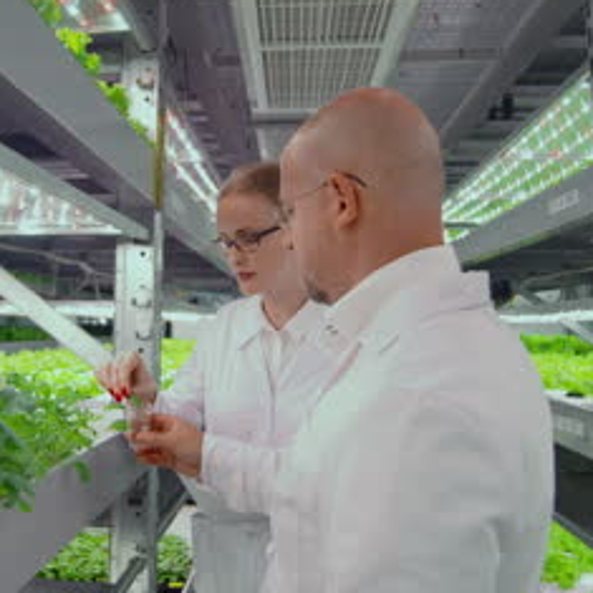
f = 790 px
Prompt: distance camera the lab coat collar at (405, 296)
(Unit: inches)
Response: 42.1 in

